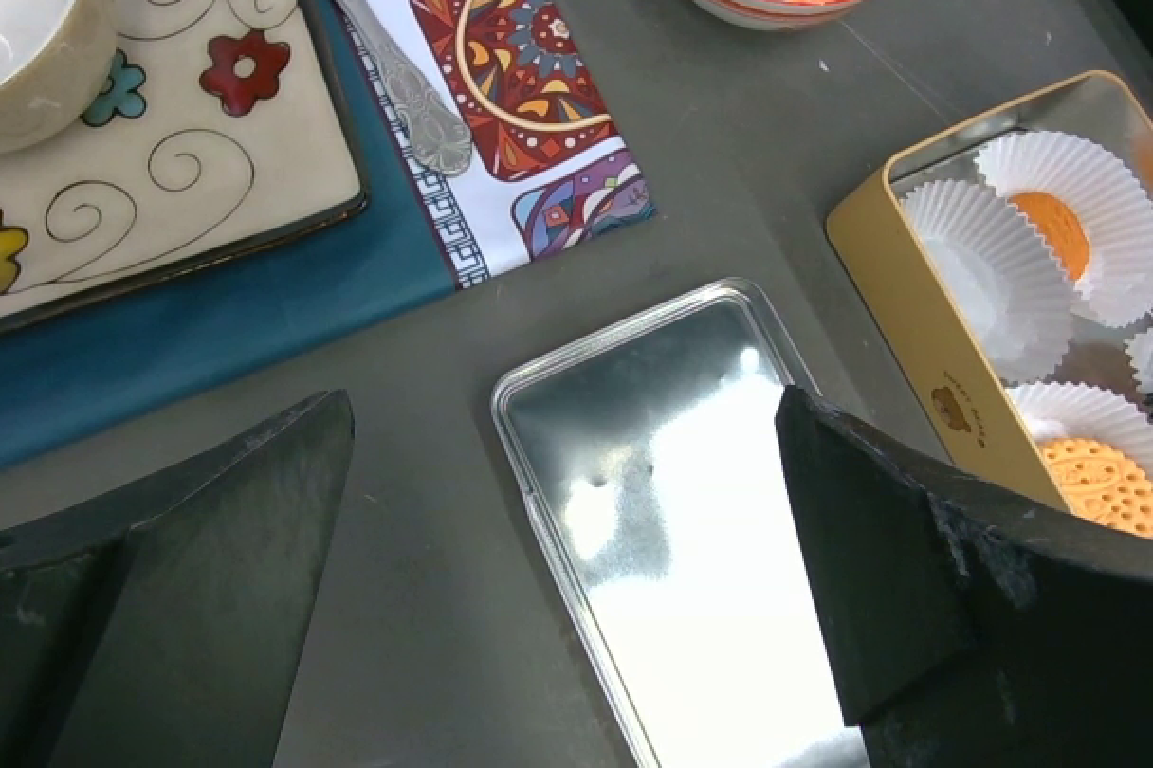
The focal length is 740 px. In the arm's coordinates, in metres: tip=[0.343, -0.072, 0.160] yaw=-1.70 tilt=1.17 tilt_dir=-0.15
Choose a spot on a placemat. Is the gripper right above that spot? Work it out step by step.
Placemat: pixel (29, 389)
Where the gripper would land: (547, 472)
Gap right in the picture ≈ -0.193 m
Gap up in the picture ≈ 0.027 m
Picture right, in the arm's axes = (cos(yaw), sin(yaw)) = (cos(-1.70), sin(-1.70)) = (-0.129, -0.992)
Picture up, in the arm's axes = (-sin(yaw), cos(yaw)) = (0.992, -0.129)
Move = gap right × picture right + gap up × picture up = -0.193 × (-0.129, -0.992) + 0.027 × (0.992, -0.129) = (0.052, 0.188) m
Goal = tip + move = (0.343, -0.072) + (0.052, 0.188) = (0.395, 0.116) m
Length of the move = √(0.052² + 0.188²) = 0.195 m
Lined up (within 0.02 m)? 0.195 ≥ 0.02, so no
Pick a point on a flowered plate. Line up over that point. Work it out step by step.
Flowered plate: pixel (207, 156)
Where the gripper would land: (547, 472)
Gap right in the picture ≈ -0.137 m
Gap up in the picture ≈ 0.120 m
Picture right, in the arm's axes = (cos(yaw), sin(yaw)) = (cos(-1.70), sin(-1.70)) = (-0.129, -0.992)
Picture up, in the arm's axes = (-sin(yaw), cos(yaw)) = (0.992, -0.129)
Move = gap right × picture right + gap up × picture up = -0.137 × (-0.129, -0.992) + 0.120 × (0.992, -0.129) = (0.137, 0.120) m
Goal = tip + move = (0.343, -0.072) + (0.137, 0.120) = (0.480, 0.048) m
Length of the move = √(0.137² + 0.120²) = 0.182 m
Lined up before moving (within 0.02 m)? 0.182 ≥ 0.02, so no
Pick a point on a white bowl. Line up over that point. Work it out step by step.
White bowl: pixel (25, 4)
Where the gripper would land: (547, 472)
Gap right in the picture ≈ -0.210 m
Gap up in the picture ≈ 0.177 m
Picture right, in the arm's axes = (cos(yaw), sin(yaw)) = (cos(-1.70), sin(-1.70)) = (-0.129, -0.992)
Picture up, in the arm's axes = (-sin(yaw), cos(yaw)) = (0.992, -0.129)
Move = gap right × picture right + gap up × picture up = -0.210 × (-0.129, -0.992) + 0.177 × (0.992, -0.129) = (0.203, 0.185) m
Goal = tip + move = (0.343, -0.072) + (0.203, 0.185) = (0.546, 0.113) m
Length of the move = √(0.203² + 0.185²) = 0.275 m
Lined up before moving (within 0.02 m)? 0.275 ≥ 0.02, so no
